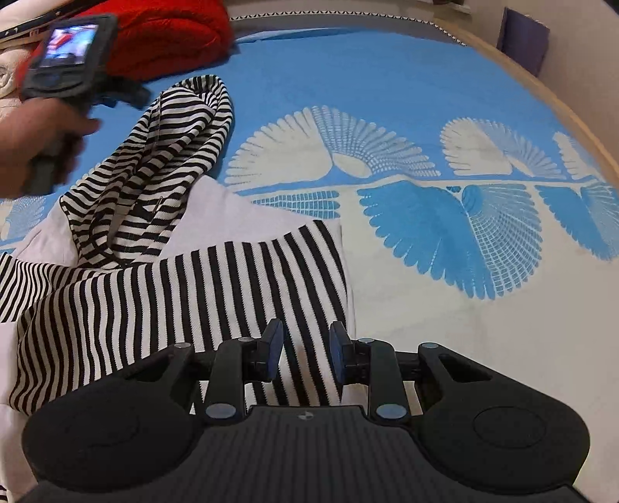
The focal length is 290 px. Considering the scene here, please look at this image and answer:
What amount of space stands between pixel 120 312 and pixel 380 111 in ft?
1.454

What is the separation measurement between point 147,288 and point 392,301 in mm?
218

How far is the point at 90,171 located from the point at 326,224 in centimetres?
39.8

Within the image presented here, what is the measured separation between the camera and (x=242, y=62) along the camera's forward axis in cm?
53.8

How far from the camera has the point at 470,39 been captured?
726 millimetres

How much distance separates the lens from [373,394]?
0.065 meters

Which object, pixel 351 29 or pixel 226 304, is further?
pixel 351 29

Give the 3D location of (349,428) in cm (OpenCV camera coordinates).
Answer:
(0.9, 3.5, 5.2)

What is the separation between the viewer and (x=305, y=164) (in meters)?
0.342

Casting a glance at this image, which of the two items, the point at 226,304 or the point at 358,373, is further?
the point at 226,304

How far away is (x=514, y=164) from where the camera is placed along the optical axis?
1.164ft

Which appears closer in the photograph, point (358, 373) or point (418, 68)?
point (358, 373)

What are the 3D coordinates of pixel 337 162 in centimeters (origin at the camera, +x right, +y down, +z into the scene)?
(3.6, -12.0, 34.3)

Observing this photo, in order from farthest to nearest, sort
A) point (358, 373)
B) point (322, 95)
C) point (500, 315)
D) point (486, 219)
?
point (322, 95)
point (486, 219)
point (500, 315)
point (358, 373)

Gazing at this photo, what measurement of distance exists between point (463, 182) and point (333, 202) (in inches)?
7.02

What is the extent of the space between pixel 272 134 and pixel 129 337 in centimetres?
31.1

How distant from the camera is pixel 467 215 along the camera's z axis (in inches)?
11.65

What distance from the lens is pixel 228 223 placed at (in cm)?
28.7

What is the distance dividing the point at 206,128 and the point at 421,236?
1.022 feet

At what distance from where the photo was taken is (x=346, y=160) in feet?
1.132

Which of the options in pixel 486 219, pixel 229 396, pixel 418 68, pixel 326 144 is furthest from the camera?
pixel 418 68

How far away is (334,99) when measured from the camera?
0.429m

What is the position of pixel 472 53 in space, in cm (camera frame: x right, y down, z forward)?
(54.2, -67.8, 65.4)
